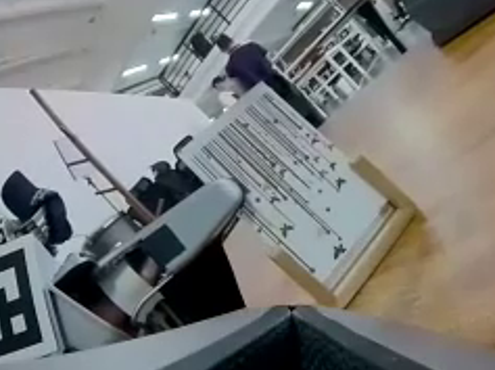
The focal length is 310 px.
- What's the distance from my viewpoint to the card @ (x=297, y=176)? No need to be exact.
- Its depth is about 23 cm.
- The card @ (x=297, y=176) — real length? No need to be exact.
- My estimate is 15 cm.
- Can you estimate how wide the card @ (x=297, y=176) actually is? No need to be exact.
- Best guess: 8 cm.
